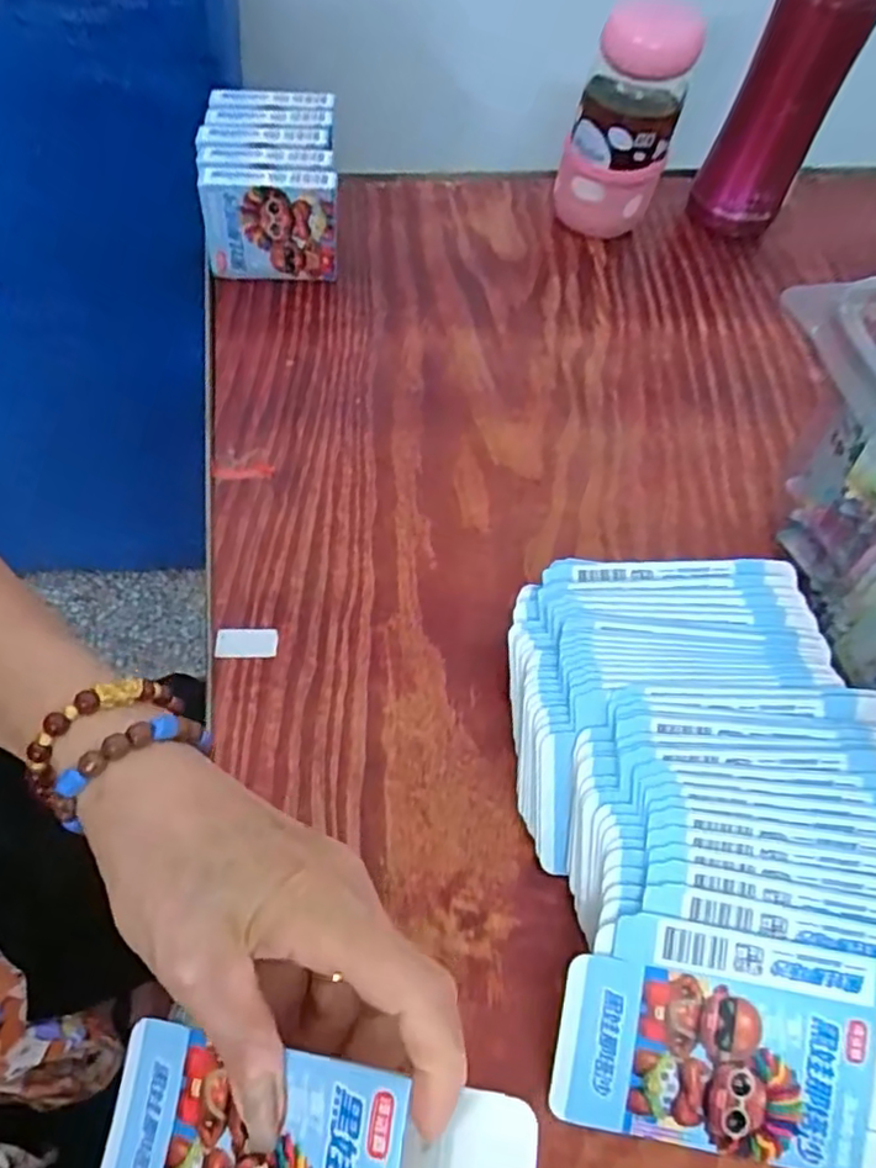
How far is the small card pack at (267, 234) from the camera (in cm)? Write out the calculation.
Edges: (203, 227), (336, 227)
True size ≈ 9.4 cm
Size in the image = 336 - 203 = 133 px
Focal length ≈ 720 px
Depth = focal length · true size / size in the image = 720 · 9.4 / 133 = 50.9 cm
